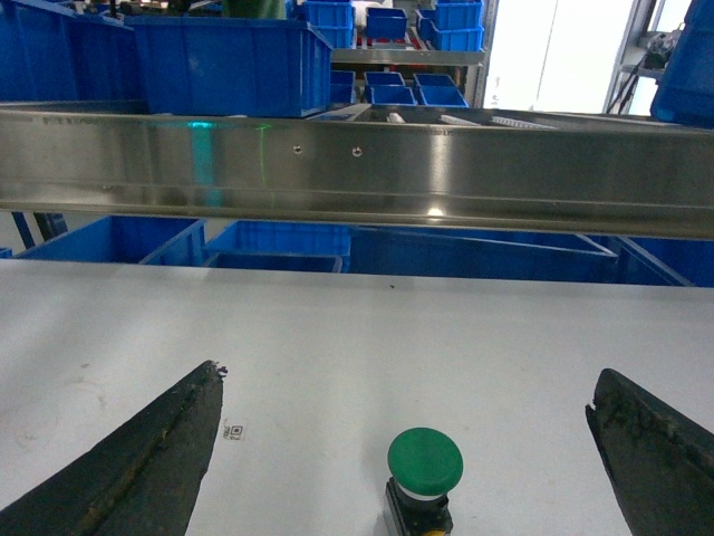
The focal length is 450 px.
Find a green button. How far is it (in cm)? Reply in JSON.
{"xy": [425, 460], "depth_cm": 22.6}
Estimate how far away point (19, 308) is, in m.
0.451
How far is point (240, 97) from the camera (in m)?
0.897
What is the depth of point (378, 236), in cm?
77.9
